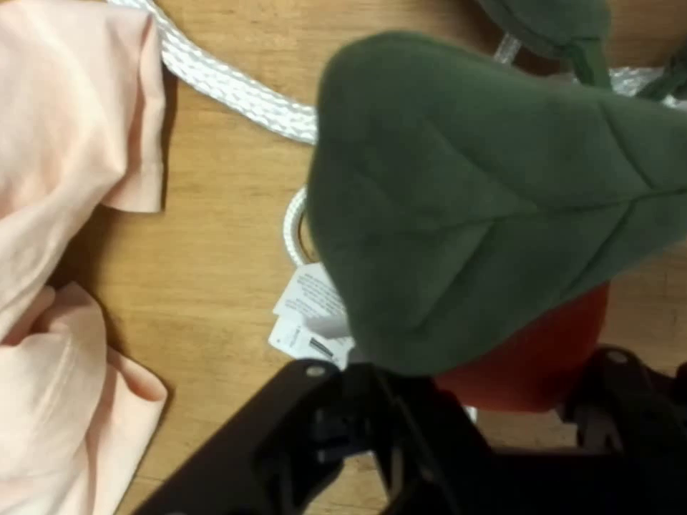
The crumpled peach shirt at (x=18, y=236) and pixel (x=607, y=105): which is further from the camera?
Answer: The crumpled peach shirt at (x=18, y=236).
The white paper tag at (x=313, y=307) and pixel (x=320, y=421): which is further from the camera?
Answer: The white paper tag at (x=313, y=307).
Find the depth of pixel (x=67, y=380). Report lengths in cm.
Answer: 19.2 centimetres.
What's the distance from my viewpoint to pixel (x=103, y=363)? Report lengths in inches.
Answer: 8.2 inches.
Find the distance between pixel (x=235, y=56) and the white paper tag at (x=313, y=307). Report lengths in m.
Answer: 0.097 metres.
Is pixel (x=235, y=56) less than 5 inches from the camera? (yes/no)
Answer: No.
